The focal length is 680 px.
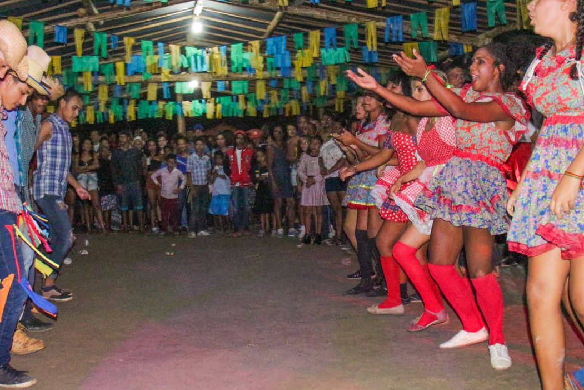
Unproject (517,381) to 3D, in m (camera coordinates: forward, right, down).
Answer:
(3.47, 1.10, 0.91)

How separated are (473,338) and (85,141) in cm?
1030

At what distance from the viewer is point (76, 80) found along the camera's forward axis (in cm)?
1544

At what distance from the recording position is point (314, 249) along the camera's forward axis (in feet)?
30.7

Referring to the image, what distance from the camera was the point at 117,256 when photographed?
9.03 meters

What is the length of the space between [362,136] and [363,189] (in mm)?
681

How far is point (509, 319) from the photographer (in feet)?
16.0

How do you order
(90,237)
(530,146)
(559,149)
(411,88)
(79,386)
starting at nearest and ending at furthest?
(559,149) < (79,386) < (411,88) < (530,146) < (90,237)

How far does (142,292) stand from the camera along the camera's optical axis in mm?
6263

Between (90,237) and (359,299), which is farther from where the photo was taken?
(90,237)

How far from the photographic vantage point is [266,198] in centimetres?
1194

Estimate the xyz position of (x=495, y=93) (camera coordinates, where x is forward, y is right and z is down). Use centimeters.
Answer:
(388, 113, -57)

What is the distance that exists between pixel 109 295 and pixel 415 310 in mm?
2757

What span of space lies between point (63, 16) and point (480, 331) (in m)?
10.2

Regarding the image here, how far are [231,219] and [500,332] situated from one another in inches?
364

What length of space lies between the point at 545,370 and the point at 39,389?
7.90 ft

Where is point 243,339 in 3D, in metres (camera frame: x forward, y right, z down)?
(4.38, -0.31, 0.92)

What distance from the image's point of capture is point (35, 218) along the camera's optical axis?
4208 mm

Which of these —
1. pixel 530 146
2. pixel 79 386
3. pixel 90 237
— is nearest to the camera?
pixel 79 386

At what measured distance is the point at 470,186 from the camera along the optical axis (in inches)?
154

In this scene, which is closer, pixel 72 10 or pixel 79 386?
pixel 79 386

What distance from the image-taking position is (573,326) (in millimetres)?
3795
